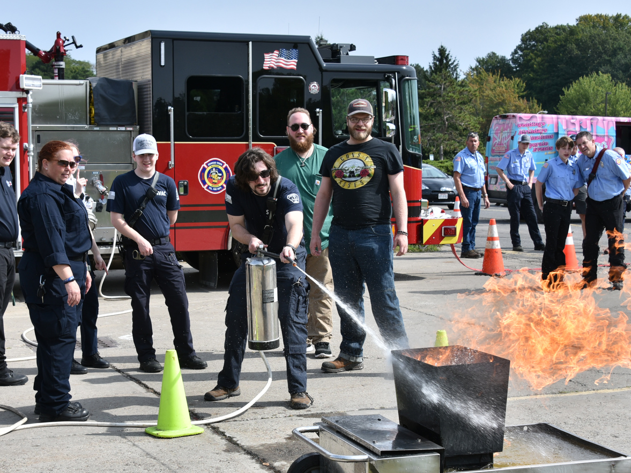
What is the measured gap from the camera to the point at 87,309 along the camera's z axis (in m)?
7.15

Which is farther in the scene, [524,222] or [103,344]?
[524,222]

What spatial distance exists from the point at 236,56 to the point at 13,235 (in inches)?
209

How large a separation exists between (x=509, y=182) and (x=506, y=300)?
5693 mm

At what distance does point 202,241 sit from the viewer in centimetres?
1122

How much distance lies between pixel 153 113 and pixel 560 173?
548 cm

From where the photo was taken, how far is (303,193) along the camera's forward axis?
7405mm

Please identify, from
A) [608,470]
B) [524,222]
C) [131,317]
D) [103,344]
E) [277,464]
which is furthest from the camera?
[524,222]

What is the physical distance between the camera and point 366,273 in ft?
21.2

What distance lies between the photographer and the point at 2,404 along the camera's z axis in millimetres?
5974

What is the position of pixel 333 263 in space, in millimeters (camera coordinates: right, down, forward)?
(143, 216, 6664)

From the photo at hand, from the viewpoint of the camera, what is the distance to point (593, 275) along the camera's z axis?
10790mm

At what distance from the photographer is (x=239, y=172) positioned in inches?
238

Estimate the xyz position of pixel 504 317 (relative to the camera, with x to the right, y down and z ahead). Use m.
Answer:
(2.08, 0.90, 9.30)

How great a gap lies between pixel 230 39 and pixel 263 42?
46 cm

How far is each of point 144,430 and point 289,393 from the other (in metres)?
1.30

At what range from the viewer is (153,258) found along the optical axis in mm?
6957

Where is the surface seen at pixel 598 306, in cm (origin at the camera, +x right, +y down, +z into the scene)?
(325, 80, 975)

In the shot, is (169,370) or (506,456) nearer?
(506,456)

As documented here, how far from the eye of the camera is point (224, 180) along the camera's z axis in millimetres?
11205

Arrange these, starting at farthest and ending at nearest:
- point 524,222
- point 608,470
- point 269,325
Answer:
point 524,222, point 269,325, point 608,470

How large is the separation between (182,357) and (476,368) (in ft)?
12.9

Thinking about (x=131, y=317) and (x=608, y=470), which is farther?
(x=131, y=317)
